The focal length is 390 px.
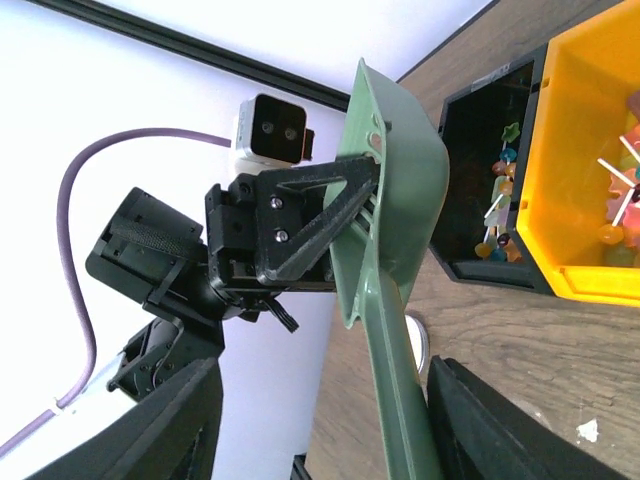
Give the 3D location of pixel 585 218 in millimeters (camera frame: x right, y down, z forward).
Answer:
(191, -15, 276)

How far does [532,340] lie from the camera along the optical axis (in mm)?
327

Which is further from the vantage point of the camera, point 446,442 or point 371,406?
point 371,406

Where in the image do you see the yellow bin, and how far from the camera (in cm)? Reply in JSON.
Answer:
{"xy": [580, 120], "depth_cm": 27.5}

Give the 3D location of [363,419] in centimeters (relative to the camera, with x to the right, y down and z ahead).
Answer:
(6.5, 25.5, 55.2)

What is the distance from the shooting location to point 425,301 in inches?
18.86

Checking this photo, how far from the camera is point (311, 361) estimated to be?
0.78m

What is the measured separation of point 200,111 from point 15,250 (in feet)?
1.28

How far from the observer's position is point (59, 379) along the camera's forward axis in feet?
2.07

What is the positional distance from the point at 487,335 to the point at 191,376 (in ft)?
1.17

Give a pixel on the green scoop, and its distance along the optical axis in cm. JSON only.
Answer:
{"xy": [400, 170], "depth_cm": 12.4}

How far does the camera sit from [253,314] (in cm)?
31.6

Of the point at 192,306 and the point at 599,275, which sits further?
the point at 192,306

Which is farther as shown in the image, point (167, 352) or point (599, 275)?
point (167, 352)

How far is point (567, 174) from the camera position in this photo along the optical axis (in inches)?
10.70

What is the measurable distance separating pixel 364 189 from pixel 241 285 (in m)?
0.09

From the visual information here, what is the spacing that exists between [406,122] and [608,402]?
26.0cm

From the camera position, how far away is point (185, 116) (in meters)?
0.73

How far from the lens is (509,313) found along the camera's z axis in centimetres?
35.7
